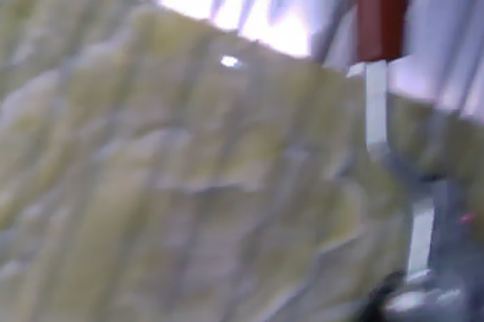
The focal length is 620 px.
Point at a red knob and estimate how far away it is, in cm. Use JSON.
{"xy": [380, 21], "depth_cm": 32.6}
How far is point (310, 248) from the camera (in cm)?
41.8
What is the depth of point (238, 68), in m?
0.42
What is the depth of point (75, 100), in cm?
41.7
